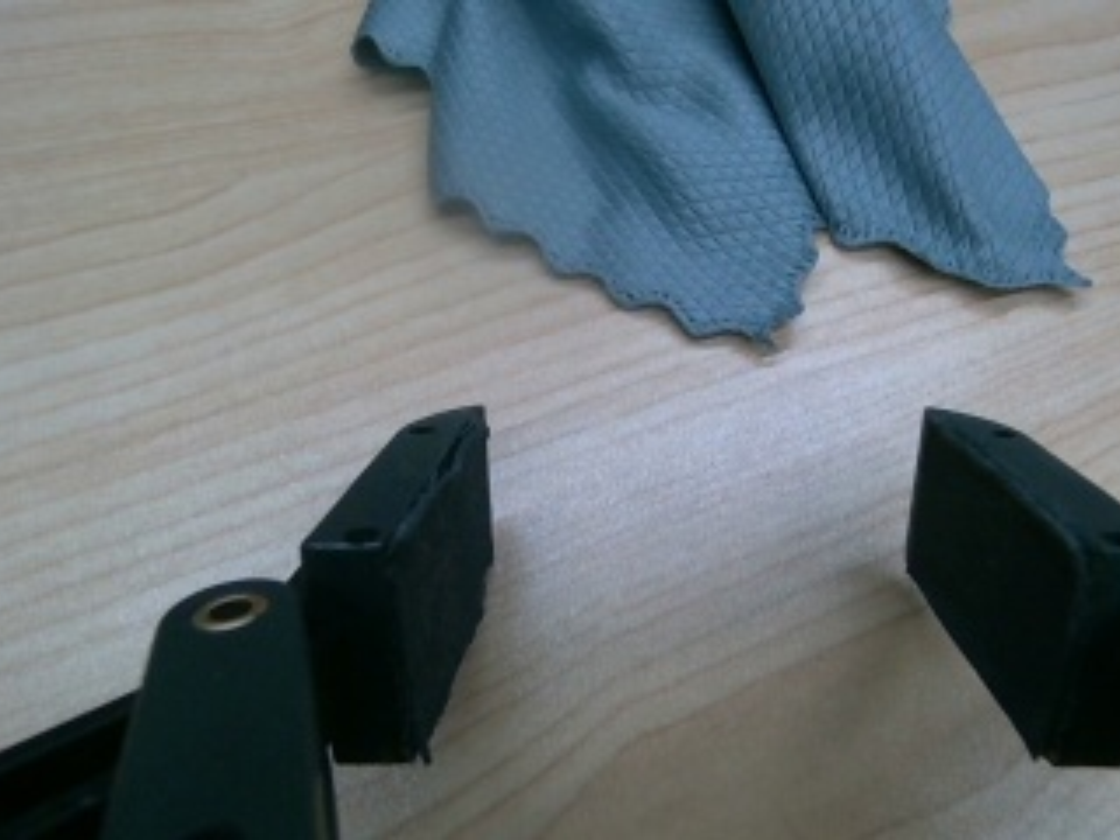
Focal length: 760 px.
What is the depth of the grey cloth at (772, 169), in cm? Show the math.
Real size ≈ 11.6 cm
Edges: (432, 169), (1030, 169)
Size in the image = 1030 - 432 = 598 px
Distance = focal length × real size / size in the image = 760 × 11.6 / 598 = 14.7 cm
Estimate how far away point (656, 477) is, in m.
0.12
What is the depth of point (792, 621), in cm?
10.4
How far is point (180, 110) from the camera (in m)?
0.15
